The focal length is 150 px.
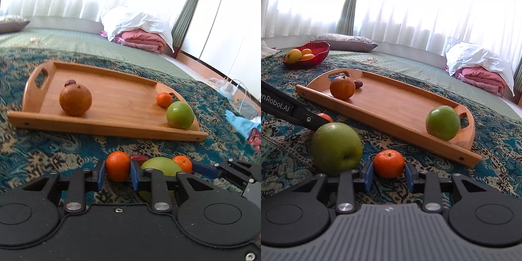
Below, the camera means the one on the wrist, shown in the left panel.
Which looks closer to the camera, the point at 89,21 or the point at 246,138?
the point at 246,138

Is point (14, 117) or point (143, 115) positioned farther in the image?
point (143, 115)

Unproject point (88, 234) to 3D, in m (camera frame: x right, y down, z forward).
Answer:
(-0.014, 0.038, 0.044)

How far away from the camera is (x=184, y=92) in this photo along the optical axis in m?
0.549

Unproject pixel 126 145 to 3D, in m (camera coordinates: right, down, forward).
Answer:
(-0.006, 0.023, 0.232)

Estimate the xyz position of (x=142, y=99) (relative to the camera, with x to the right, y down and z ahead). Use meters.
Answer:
(0.031, -0.075, 0.362)

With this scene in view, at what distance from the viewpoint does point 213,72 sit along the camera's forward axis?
118.1cm

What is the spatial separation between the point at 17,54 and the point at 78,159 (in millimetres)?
502

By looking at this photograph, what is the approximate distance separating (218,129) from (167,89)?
20.5 centimetres

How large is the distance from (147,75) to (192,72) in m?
0.880

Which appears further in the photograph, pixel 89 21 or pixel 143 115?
pixel 89 21

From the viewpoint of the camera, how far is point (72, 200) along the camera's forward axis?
0.063 metres

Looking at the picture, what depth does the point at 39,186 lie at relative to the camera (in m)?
0.076

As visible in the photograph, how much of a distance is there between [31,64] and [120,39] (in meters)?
1.060

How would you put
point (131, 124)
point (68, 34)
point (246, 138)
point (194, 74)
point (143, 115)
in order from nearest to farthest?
point (131, 124)
point (143, 115)
point (246, 138)
point (68, 34)
point (194, 74)

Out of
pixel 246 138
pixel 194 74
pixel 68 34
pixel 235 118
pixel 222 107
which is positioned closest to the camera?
pixel 246 138

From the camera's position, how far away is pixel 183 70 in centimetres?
109.5

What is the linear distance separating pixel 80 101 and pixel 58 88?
108mm

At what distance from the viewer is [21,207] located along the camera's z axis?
47mm

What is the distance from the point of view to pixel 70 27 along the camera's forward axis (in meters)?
1.222

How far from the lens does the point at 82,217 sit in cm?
5.3

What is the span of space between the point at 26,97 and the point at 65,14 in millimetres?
1547

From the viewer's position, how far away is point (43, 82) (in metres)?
0.262
